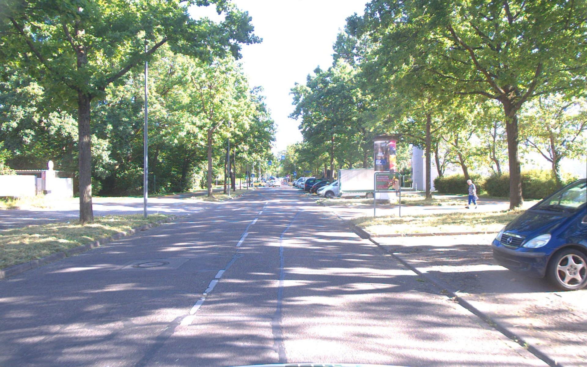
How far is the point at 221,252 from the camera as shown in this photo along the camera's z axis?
1088cm

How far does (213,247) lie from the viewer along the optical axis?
38.5 feet

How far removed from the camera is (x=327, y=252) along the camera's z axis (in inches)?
438

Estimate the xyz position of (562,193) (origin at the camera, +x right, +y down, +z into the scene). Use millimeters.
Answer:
(4391, 211, 8210)

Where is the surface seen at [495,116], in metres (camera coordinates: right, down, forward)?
(12.58, -3.92, 31.55)

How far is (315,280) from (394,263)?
247 cm

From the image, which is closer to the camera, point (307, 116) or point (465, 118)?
point (465, 118)

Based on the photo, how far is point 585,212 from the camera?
7165 mm

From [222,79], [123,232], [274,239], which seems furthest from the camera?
[222,79]

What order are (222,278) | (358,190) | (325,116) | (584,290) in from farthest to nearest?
(325,116)
(358,190)
(222,278)
(584,290)

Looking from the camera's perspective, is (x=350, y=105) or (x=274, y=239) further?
(x=350, y=105)

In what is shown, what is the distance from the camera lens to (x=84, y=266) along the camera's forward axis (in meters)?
9.72

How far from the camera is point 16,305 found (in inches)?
266

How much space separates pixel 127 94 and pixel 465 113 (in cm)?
2963

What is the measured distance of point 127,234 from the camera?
1576 cm

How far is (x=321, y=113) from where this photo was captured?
53.0m

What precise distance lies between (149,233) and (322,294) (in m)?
10.5

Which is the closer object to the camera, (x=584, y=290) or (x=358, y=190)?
(x=584, y=290)

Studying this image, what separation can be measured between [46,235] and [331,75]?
38092 millimetres

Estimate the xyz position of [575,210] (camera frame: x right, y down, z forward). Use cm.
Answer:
(409, 42, 728)

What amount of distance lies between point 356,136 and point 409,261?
40.2 m

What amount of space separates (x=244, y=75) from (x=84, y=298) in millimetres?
36498

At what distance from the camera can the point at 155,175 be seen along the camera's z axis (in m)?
53.8
